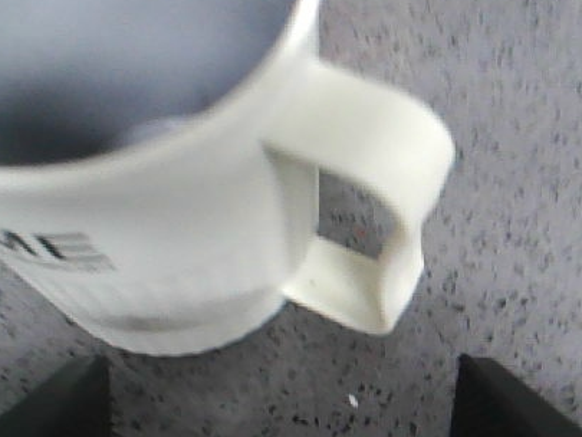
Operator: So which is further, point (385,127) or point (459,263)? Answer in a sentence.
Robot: Of point (385,127) and point (459,263), the camera is farther from point (459,263).
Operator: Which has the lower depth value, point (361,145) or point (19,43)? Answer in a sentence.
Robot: From the camera's viewpoint, the closer of point (361,145) and point (19,43) is point (361,145).
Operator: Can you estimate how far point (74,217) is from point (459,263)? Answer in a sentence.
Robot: The actual distance between point (459,263) and point (74,217) is close to 4.6 inches.
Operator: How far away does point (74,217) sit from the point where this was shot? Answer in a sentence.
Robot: The depth of point (74,217) is 4.2 inches.
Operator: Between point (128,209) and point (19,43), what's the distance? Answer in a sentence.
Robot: The 3D distance between point (128,209) and point (19,43) comes to 2.9 inches.
